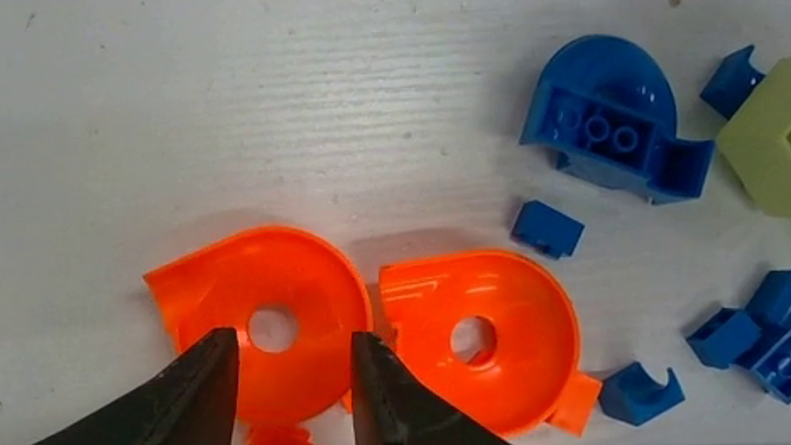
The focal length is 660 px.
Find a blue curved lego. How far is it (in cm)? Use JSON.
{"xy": [604, 110], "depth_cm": 16.9}
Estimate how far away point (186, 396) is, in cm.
10.2
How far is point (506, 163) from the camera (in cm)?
18.5
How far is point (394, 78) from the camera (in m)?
0.181
